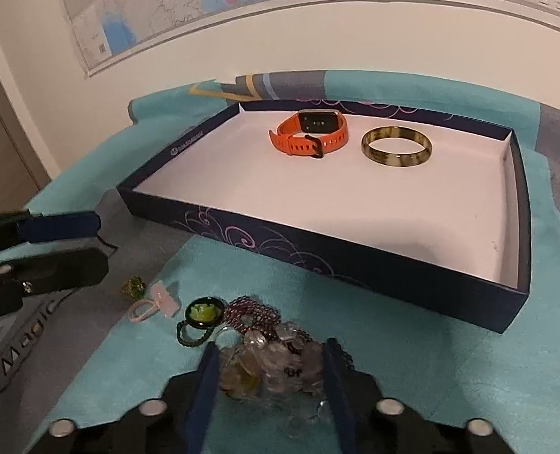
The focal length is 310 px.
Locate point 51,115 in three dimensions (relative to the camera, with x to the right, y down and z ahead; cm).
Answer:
(-82.6, -45.3, 87.0)

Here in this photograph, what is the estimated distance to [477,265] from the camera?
149mm

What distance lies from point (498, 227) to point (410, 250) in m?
0.07

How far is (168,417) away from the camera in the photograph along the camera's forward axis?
66 mm

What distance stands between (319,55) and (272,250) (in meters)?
0.30

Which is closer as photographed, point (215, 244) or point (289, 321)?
point (289, 321)

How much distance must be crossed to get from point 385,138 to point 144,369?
267mm

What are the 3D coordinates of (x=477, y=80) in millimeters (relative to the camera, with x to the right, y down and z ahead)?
(214, -170, 264)

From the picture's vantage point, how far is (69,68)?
63.3 centimetres

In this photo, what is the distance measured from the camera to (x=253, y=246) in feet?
0.61

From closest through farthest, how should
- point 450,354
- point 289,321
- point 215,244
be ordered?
point 450,354, point 289,321, point 215,244

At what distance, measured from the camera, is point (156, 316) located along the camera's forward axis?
0.551ft

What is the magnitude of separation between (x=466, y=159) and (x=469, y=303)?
0.16 meters

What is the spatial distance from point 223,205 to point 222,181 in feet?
0.12

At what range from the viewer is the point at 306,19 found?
32.6 cm

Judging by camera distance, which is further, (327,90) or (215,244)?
(327,90)

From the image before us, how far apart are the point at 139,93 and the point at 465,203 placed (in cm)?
63.0

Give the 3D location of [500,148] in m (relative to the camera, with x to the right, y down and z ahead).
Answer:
(0.192, -0.077, 0.218)

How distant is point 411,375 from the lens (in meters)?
0.11

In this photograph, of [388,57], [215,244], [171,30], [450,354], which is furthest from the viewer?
[171,30]

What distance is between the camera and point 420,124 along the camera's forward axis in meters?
0.25

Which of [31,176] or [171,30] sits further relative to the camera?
[31,176]

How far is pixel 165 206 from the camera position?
0.700 ft
